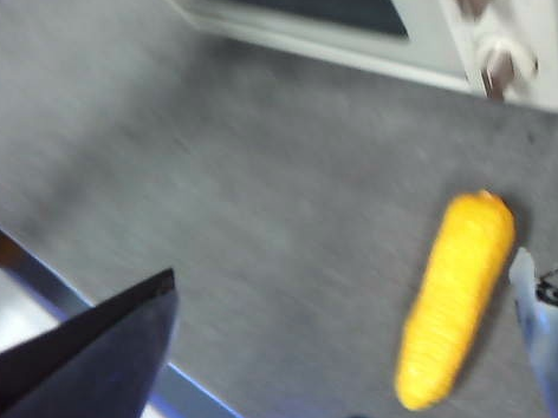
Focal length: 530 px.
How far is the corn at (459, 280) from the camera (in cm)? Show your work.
Actual size ≈ 14.0 cm
Edges: (412, 408), (491, 195)
Apparent size = √((491 - 412)² + (408 - 195)²) = 227 px
Depth = focal length × actual size / apparent size = 530 × 14.0 / 227 = 32.7 cm
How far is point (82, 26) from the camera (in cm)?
62.2
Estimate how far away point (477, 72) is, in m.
0.34
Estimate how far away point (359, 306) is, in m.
0.36
